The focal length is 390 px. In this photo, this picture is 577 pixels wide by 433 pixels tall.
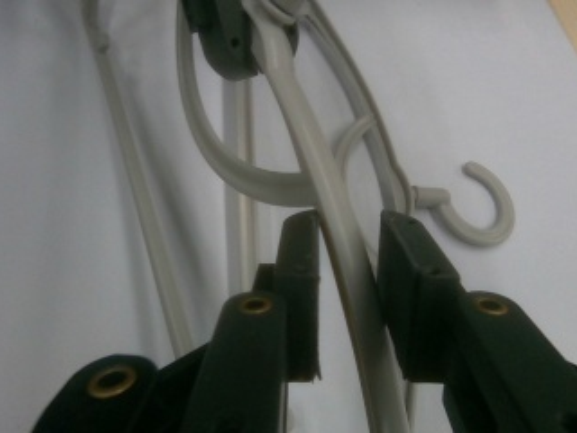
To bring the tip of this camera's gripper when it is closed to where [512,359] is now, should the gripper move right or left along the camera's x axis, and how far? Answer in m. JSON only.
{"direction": "right", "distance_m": 0.017}

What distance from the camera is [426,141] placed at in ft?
0.906

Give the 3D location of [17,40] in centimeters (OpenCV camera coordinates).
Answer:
(-16.1, -10.5, 24.3)

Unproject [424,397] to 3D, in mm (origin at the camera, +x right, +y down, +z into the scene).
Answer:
(72, 96, 202)

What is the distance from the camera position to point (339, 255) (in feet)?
0.301

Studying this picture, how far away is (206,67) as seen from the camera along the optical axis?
0.863 feet

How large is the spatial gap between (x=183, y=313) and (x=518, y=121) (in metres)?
0.291

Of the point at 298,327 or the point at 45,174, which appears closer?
the point at 298,327

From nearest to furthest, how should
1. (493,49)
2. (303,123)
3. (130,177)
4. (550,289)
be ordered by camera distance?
(303,123), (130,177), (550,289), (493,49)

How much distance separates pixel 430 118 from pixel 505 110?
7.6cm

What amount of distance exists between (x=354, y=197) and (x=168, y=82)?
13.8 cm

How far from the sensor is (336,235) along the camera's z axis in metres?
0.092

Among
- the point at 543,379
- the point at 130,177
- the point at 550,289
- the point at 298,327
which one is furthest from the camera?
the point at 550,289

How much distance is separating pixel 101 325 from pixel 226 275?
2.44 inches

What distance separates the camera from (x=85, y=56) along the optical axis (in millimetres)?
248

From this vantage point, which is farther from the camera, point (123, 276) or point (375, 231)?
point (375, 231)

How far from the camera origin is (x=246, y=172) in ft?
0.464

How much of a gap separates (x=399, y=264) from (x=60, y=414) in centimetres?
6.3

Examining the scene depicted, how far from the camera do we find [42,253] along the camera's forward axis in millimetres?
197

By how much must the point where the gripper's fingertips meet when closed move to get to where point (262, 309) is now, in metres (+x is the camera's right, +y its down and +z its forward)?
(-0.021, 0.010, -0.041)

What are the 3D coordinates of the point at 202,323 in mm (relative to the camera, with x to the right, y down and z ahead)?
(-42, 53, 197)

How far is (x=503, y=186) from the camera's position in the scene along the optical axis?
0.881 feet

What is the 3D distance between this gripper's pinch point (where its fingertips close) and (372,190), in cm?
14.3

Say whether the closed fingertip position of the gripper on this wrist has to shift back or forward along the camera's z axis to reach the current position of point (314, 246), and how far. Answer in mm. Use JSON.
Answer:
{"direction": "back", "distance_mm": 25}

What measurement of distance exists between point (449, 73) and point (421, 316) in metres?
0.294

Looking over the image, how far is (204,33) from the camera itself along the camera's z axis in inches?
4.80
